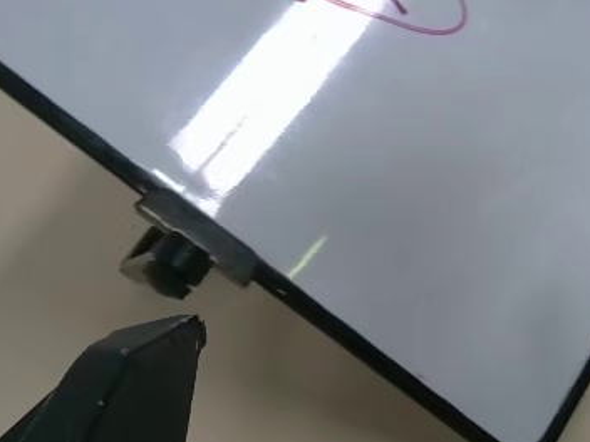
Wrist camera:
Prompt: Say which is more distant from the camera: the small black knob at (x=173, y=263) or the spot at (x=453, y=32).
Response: The spot at (x=453, y=32).

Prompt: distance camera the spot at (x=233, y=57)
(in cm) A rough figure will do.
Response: ~16 cm.

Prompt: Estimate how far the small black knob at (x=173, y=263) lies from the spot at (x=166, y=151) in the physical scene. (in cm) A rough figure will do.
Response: ~3 cm.

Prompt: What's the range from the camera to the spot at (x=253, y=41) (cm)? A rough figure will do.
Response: ~16 cm.

